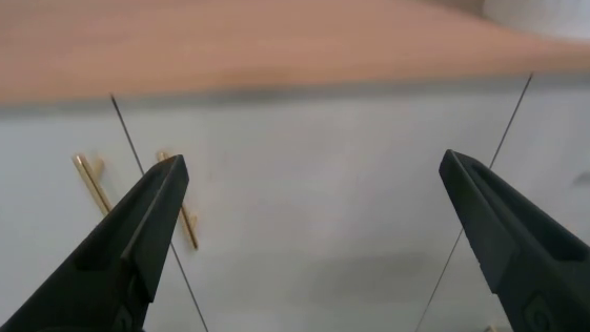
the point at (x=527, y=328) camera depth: 7.9 cm
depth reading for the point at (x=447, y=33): 31.4 cm
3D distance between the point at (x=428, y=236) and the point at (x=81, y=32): 48.7 cm
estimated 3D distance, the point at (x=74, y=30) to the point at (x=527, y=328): 37.0 cm
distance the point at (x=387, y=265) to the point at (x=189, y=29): 43.7 cm
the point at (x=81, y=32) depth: 29.8 cm
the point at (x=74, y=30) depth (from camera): 29.8 cm
